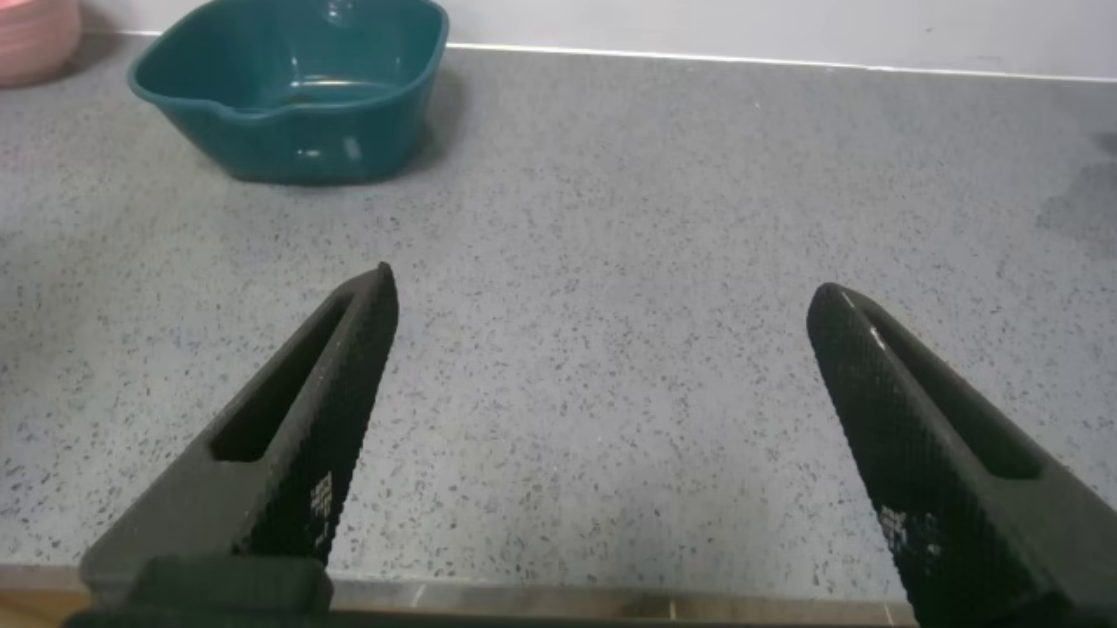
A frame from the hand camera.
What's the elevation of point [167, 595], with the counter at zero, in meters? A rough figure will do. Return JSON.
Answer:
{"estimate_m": 0.19}
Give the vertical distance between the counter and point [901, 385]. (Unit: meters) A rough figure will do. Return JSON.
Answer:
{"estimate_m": 0.18}
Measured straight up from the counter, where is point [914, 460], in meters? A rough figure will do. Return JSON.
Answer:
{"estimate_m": 0.18}
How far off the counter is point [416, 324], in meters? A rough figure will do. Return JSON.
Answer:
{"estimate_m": 0.00}
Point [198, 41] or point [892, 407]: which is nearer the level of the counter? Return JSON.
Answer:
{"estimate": "point [198, 41]"}
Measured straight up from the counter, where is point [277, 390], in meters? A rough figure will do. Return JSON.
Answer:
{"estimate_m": 0.18}
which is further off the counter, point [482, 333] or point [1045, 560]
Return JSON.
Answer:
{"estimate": "point [1045, 560]"}
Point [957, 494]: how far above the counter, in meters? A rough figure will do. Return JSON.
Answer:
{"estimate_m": 0.18}
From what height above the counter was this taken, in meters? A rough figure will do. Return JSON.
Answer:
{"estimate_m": 0.25}
